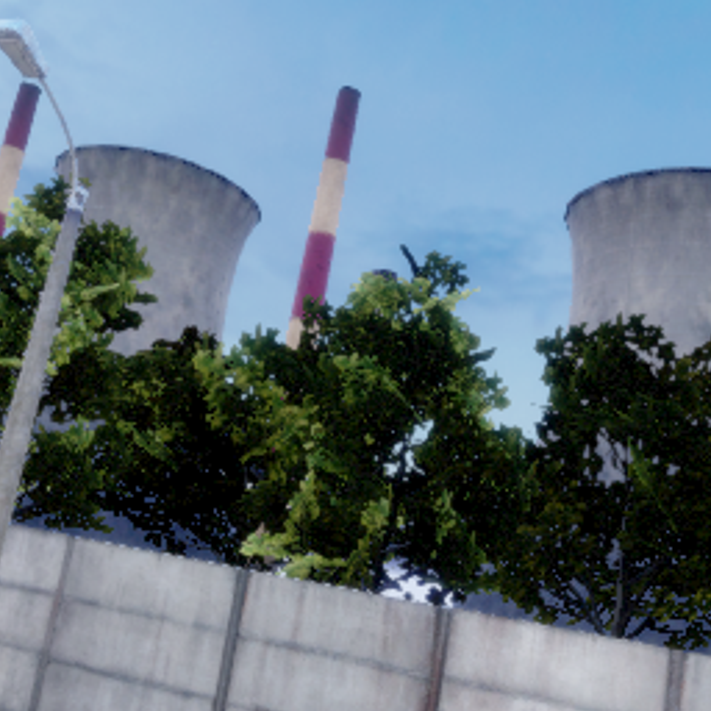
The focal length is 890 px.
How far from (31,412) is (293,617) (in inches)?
191

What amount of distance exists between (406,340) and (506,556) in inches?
173

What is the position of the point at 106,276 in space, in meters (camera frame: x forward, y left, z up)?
(19.81, 5.59, 1.71)

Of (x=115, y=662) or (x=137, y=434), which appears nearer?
(x=115, y=662)

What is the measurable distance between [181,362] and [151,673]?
296 inches

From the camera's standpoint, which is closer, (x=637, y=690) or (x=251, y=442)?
(x=637, y=690)

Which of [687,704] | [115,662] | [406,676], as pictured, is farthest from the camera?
[115,662]

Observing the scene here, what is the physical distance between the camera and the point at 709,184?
80443 mm

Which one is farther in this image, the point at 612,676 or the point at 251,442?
the point at 251,442

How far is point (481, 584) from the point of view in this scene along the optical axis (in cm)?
1566

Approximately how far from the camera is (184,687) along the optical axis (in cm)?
1291

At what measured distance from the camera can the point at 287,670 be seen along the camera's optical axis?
12.6 metres

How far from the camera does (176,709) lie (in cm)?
1286

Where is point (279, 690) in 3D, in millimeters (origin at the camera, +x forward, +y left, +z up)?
(12549, 1108, -4811)

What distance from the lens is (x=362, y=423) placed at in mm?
16840

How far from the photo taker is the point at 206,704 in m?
12.8

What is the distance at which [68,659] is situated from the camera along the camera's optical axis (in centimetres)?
1346

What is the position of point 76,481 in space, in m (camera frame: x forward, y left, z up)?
(18.93, 6.03, -2.78)

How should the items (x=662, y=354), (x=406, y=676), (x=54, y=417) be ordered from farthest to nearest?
(x=54, y=417)
(x=662, y=354)
(x=406, y=676)

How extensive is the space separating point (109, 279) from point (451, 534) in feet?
31.3

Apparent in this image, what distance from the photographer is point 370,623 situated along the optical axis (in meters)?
12.4

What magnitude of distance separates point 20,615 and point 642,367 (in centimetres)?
1167

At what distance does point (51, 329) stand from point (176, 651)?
16.9 feet
